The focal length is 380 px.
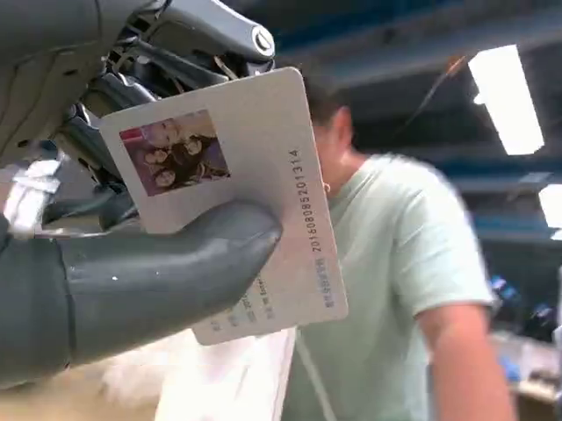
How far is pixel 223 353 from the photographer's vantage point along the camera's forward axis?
1.520 ft

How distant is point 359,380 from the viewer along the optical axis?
2.189ft

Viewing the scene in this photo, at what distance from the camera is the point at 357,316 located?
2.179 feet

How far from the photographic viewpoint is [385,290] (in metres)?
0.649

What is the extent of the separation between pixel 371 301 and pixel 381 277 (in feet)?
0.146

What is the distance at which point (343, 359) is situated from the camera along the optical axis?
0.674 m

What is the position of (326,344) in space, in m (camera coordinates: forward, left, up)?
(0.689, -0.081, -0.243)

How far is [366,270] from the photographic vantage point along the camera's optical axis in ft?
2.172

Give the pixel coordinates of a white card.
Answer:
(242, 188)

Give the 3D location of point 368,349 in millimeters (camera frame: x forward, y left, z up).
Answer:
(660, -150, -241)

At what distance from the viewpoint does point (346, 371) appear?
673mm

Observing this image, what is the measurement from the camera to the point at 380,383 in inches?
26.09
